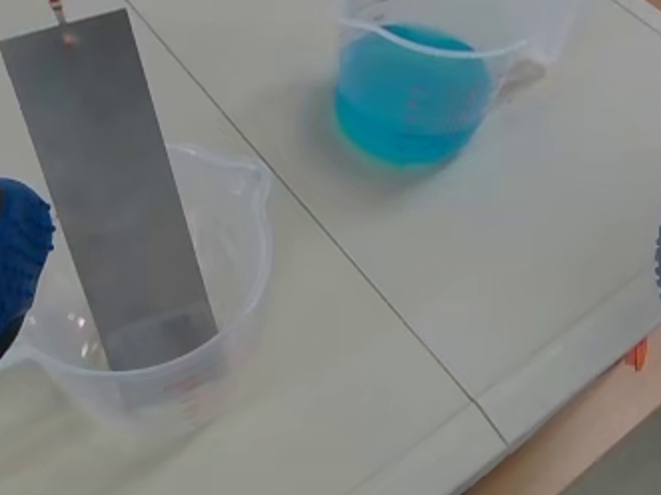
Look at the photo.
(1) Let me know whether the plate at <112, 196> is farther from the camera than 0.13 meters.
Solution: Yes
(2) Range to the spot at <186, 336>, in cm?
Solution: 31.1 centimeters
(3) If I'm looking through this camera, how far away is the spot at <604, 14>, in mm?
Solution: 471 millimeters
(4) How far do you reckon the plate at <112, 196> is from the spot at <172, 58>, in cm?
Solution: 16.2 centimeters
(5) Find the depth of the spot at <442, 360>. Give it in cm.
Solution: 34.0 centimeters
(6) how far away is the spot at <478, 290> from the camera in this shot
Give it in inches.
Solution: 14.2 inches
